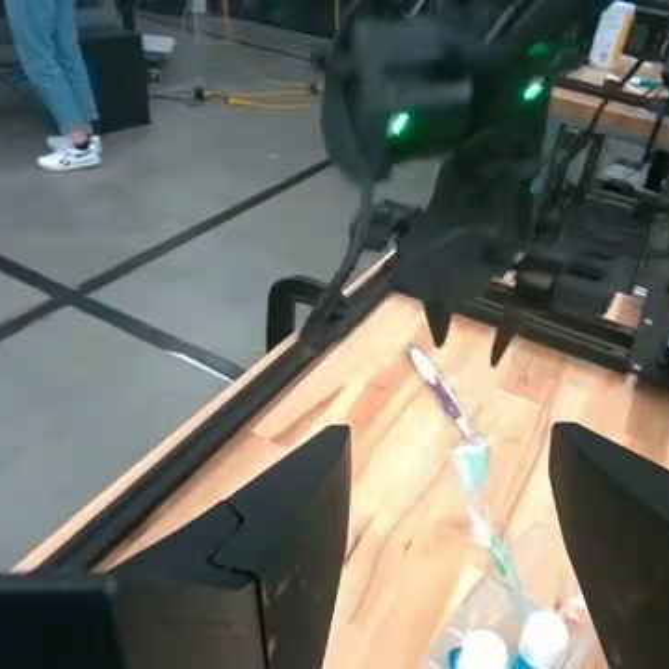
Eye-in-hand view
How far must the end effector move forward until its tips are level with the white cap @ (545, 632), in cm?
That'd be 15.1 cm.
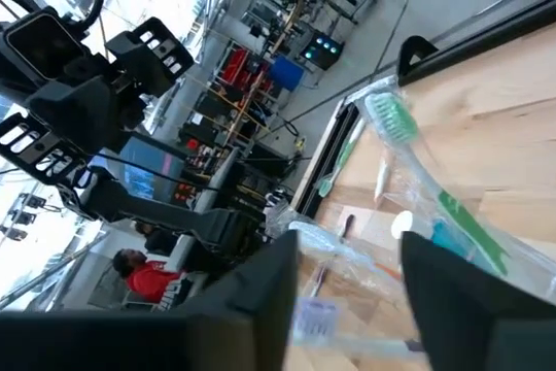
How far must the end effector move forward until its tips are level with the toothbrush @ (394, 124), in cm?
That'd be 7.7 cm.
